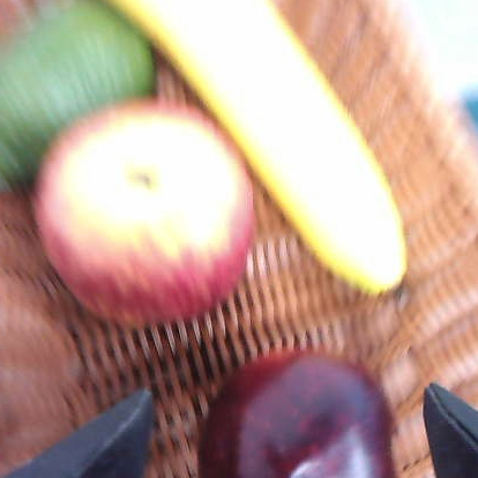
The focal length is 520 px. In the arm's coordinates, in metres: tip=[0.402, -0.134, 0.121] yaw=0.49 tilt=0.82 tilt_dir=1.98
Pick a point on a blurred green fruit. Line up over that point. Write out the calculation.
Blurred green fruit: at (57, 88)
Where the gripper would land: (287, 419)
Offset right in the image ≈ -0.081 m
Offset up in the image ≈ 0.112 m
Image right, in the arm's axes = (cos(yaw), sin(yaw)) = (cos(0.49), sin(0.49)) = (0.882, 0.471)
Image up, in the arm's axes = (-sin(yaw), cos(yaw)) = (-0.471, 0.882)
Move = offset right · image right + offset up · image up = -0.081 · (0.882, 0.471) + 0.112 · (-0.471, 0.882) = (-0.124, 0.061) m
Target = tip + move = (0.402, -0.134) + (-0.124, 0.061) = (0.278, -0.073) m
Length of the move = √((-0.124)² + 0.061²) = 0.138 m
Lined up already (within 0.02 m)? 0.138 ≥ 0.02, so no
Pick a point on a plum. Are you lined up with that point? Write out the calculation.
Plum: at (296, 449)
Where the gripper would land: (287, 419)
Offset right in the image ≈ 0.002 m
Offset up in the image ≈ -0.008 m
Image right, in the arm's axes = (cos(yaw), sin(yaw)) = (cos(0.49), sin(0.49)) = (0.882, 0.471)
Image up, in the arm's axes = (-sin(yaw), cos(yaw)) = (-0.471, 0.882)
Move = offset right · image right + offset up · image up = 0.002 · (0.882, 0.471) + (-0.008) · (-0.471, 0.882) = (0.006, -0.006) m
Target = tip + move = (0.402, -0.134) + (0.006, -0.006) = (0.408, -0.140) m
Length of the move = √(0.006² + (-0.006)²) = 0.008 m
Lined up (within 0.02 m)? 0.008 < 0.02, so yes
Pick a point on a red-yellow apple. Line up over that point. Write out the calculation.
Red-yellow apple: at (146, 211)
Where the gripper would land: (287, 419)
Offset right in the image ≈ -0.042 m
Offset up in the image ≈ 0.057 m
Image right, in the arm's axes = (cos(yaw), sin(yaw)) = (cos(0.49), sin(0.49)) = (0.882, 0.471)
Image up, in the arm's axes = (-sin(yaw), cos(yaw)) = (-0.471, 0.882)
Move = offset right · image right + offset up · image up = -0.042 · (0.882, 0.471) + 0.057 · (-0.471, 0.882) = (-0.064, 0.030) m
Target = tip + move = (0.402, -0.134) + (-0.064, 0.030) = (0.338, -0.104) m
Length of the move = √((-0.064)² + 0.030²) = 0.071 m
Lined up already (within 0.02 m)? 0.071 ≥ 0.02, so no
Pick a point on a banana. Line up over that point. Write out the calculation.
Banana: at (276, 125)
Where the gripper would land: (287, 419)
Offset right in the image ≈ -0.003 m
Offset up in the image ≈ 0.107 m
Image right, in the arm's axes = (cos(yaw), sin(yaw)) = (cos(0.49), sin(0.49)) = (0.882, 0.471)
Image up, in the arm's axes = (-sin(yaw), cos(yaw)) = (-0.471, 0.882)
Move = offset right · image right + offset up · image up = -0.003 · (0.882, 0.471) + 0.107 · (-0.471, 0.882) = (-0.053, 0.093) m
Target = tip + move = (0.402, -0.134) + (-0.053, 0.093) = (0.349, -0.041) m
Length of the move = √((-0.053)² + 0.093²) = 0.107 m
Lined up already (within 0.02 m)? 0.107 ≥ 0.02, so no
